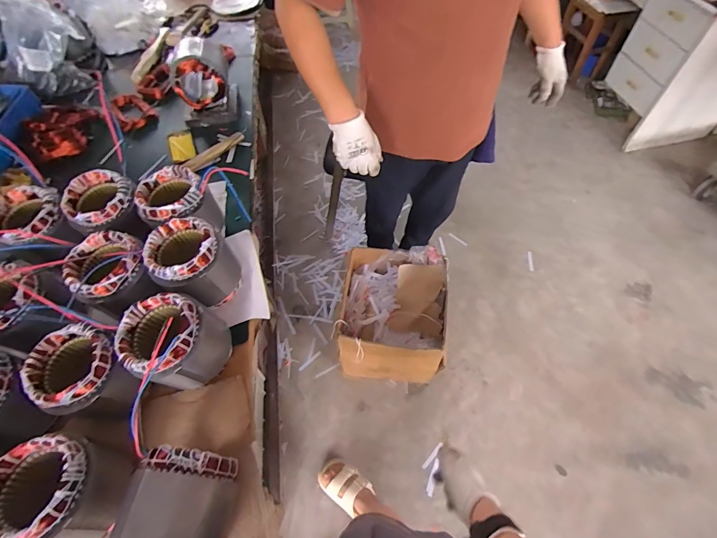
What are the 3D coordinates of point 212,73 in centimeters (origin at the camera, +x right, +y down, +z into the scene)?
(-43.3, -58.1, 109.6)

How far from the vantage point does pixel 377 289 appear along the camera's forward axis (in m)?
1.432

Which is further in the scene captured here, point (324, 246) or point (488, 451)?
point (324, 246)

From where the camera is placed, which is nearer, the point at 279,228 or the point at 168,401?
the point at 168,401

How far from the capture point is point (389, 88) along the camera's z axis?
0.881 m

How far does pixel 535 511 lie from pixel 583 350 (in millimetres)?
644

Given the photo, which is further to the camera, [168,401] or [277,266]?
[277,266]

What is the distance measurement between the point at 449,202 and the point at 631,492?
1216 millimetres

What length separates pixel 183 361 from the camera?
635 millimetres

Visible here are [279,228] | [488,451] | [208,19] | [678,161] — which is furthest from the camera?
[678,161]

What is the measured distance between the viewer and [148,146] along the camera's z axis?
1.202 meters

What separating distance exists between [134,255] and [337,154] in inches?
18.39

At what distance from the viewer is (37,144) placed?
1.120 m

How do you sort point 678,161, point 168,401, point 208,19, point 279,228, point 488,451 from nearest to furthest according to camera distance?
point 168,401
point 488,451
point 208,19
point 279,228
point 678,161

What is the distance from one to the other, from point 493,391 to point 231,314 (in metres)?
1.103

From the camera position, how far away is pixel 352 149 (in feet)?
2.643

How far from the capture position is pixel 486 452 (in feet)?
4.368

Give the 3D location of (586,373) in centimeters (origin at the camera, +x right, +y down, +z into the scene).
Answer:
(92.7, 42.8, 150.2)

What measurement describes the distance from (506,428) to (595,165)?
5.302 ft

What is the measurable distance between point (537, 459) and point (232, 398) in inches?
49.92

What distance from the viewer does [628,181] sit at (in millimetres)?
2088

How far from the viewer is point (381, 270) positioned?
1426mm
